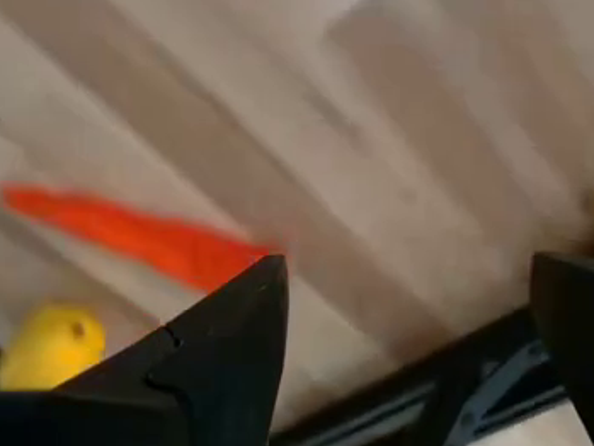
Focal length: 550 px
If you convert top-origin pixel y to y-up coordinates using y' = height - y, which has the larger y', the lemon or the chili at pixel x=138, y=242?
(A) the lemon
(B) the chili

(B)

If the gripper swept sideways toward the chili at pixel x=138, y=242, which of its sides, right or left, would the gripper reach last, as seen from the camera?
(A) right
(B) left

(B)

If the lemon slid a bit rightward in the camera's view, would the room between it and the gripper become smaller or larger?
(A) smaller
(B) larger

(A)

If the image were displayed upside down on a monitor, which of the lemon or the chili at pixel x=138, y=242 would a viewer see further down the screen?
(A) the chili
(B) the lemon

(A)

